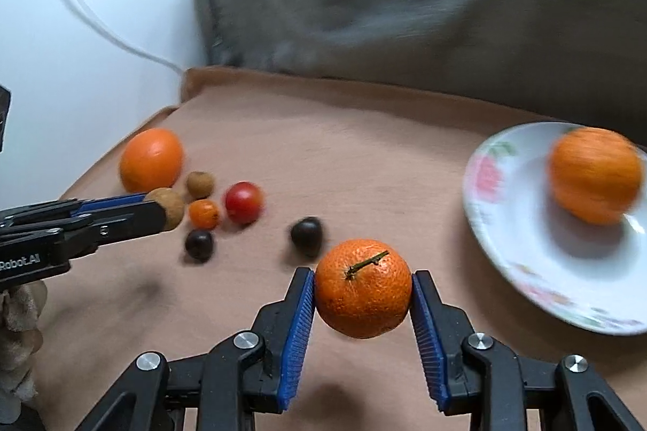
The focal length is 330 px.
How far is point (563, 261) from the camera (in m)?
0.174
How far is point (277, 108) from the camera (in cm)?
35.7
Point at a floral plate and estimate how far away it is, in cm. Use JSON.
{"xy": [517, 264], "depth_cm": 15.8}
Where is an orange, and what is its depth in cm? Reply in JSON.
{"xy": [595, 174], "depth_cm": 15.4}
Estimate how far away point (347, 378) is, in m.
0.151
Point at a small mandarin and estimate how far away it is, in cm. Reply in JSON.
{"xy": [363, 288], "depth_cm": 10.3}
